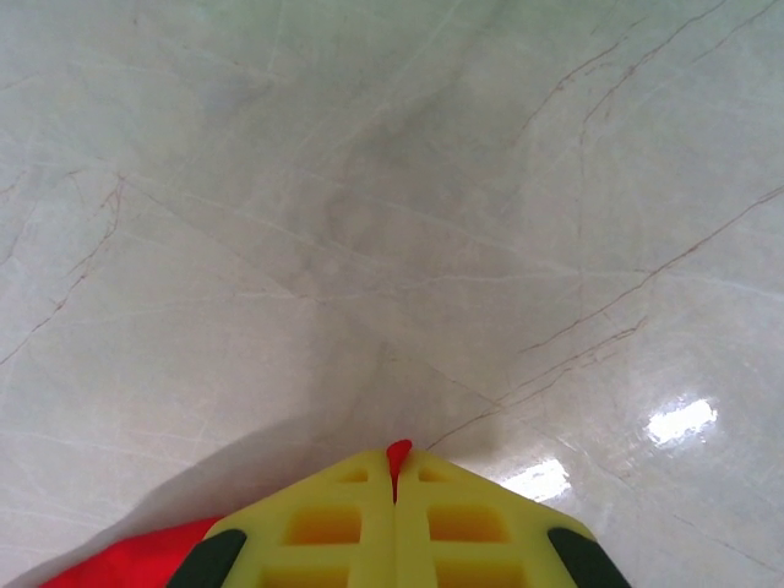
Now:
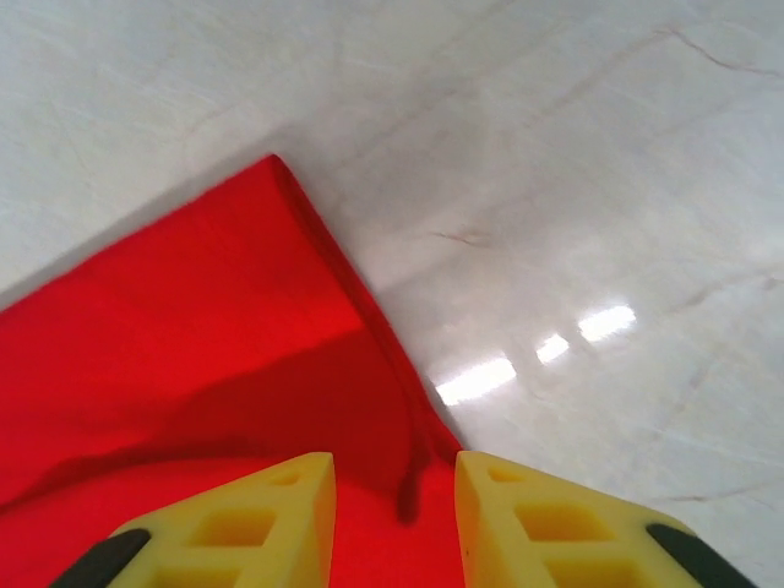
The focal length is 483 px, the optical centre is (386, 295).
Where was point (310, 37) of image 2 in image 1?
out of view
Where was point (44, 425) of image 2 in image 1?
out of view
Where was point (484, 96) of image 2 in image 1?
out of view
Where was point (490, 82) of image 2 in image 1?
out of view
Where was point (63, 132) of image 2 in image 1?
out of view
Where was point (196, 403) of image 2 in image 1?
out of view
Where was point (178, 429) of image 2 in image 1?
out of view
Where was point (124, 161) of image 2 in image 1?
out of view
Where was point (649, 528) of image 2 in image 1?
on the gripper
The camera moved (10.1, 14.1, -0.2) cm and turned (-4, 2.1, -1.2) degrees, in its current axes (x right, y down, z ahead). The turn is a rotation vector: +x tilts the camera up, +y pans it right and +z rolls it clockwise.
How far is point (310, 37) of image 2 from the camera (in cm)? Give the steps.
In image 1: out of view, so can't triangulate
Depth by eye ~ 11.5 cm
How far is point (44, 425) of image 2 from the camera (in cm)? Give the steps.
In image 1: out of view, so can't triangulate
Depth by eye ~ 15.3 cm
